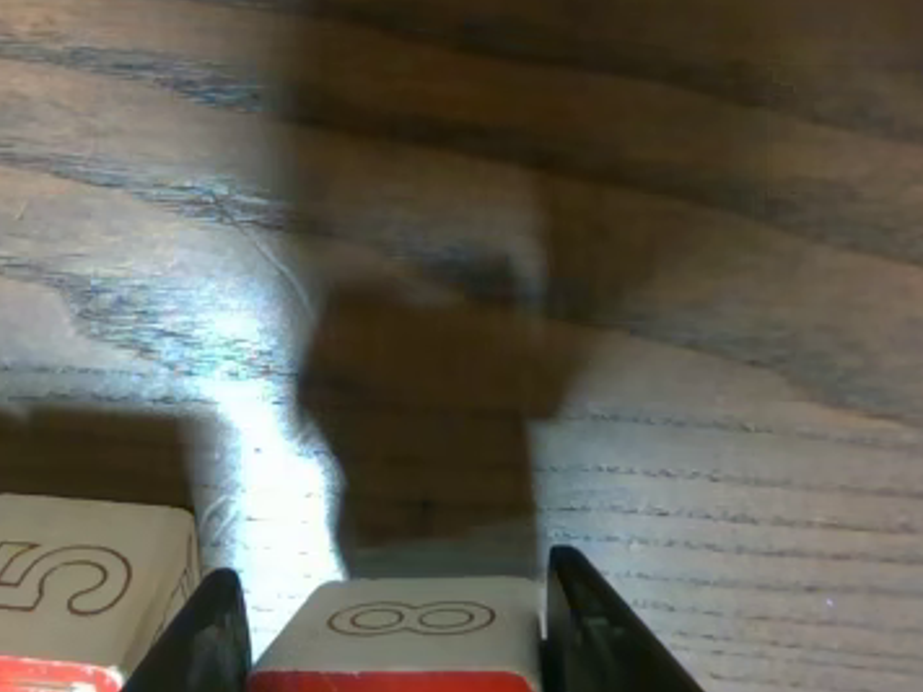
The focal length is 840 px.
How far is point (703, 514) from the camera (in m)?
0.115
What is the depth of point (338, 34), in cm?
9.4
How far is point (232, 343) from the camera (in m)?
0.110
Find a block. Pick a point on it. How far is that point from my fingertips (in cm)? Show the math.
Where the fingertips would meet: pixel (370, 633), depth ≈ 9.5 cm
Block: pixel (395, 682), depth ≈ 7.6 cm
Forward = object depth - fingertip depth = 7.6 - 9.5 = -1.9 cm
Right of the fingertips ≈ 0.2 cm
Down from the fingertips ≈ -0.3 cm
Straight-line distance = √(forward² + right² + down²) = √((-1.9)² + 0.2² + (-0.3)²) = 1.9 cm
